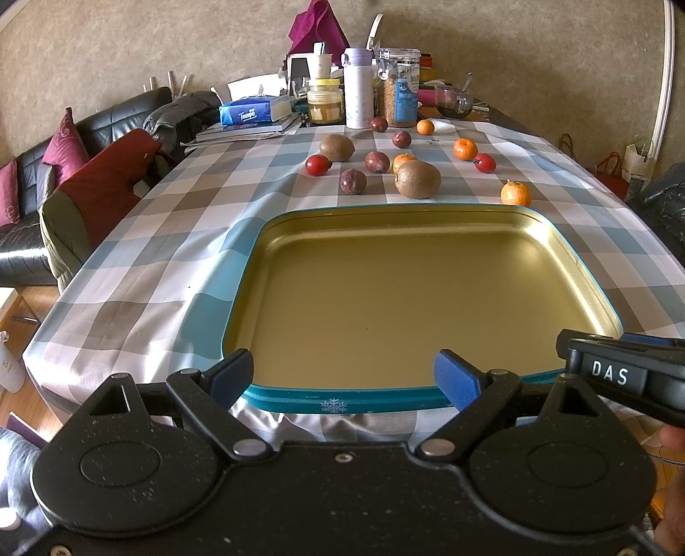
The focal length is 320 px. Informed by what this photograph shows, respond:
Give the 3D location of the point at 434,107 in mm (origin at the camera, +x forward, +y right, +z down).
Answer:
(784, 252, -481)

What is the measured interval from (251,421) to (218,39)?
6.543 ft

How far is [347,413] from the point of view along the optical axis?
191 mm

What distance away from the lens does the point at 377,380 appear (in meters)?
0.211

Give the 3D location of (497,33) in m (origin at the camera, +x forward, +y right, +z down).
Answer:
(1.253, 0.868, -1.394)

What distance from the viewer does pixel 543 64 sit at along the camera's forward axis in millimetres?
1315

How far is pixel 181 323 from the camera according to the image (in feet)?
0.811

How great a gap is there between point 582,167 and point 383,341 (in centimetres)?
63.7

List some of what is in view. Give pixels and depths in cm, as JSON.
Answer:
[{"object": "tray", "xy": [343, 404], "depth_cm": 17.5}, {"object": "fruits", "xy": [417, 178], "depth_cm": 37.3}, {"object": "table", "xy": [141, 273], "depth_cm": 31.5}]

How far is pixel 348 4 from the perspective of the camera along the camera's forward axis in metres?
1.236

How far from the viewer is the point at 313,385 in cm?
20.8

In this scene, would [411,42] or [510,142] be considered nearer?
[510,142]

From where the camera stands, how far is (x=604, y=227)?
13.74 inches

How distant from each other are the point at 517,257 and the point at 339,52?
40.16 inches

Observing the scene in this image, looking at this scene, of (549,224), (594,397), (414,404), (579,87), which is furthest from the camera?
(579,87)

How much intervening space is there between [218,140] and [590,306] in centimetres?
79.3

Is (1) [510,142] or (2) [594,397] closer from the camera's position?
(2) [594,397]

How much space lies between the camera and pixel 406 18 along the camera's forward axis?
4.177ft
